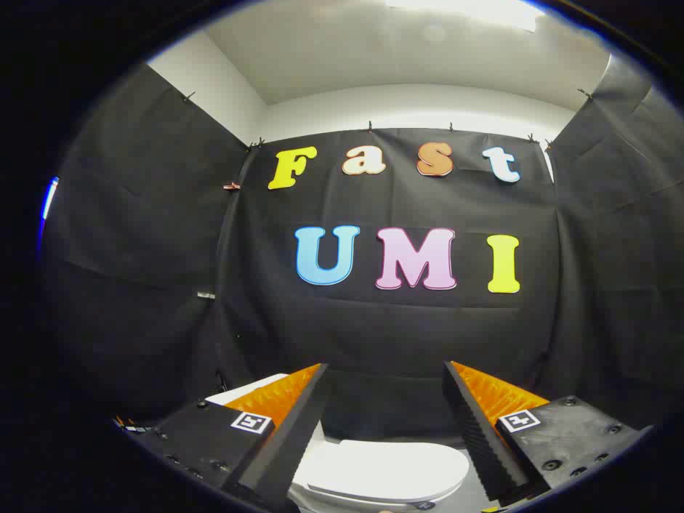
Between the spot at (262, 371) and the spot at (309, 139), the object deeper in the scene is the spot at (309, 139).
Ranking the spot at (484, 276) and the spot at (429, 160) by depth, the farther comes out as the spot at (429, 160).
Seen from the camera, the spot at (518, 150) lies at a depth of 50 in.
The camera depth at the spot at (539, 335) is 31 in.
The spot at (566, 241) sits 35 in from the camera.
The spot at (566, 241) and the spot at (539, 335) sit about 25 in from each other.
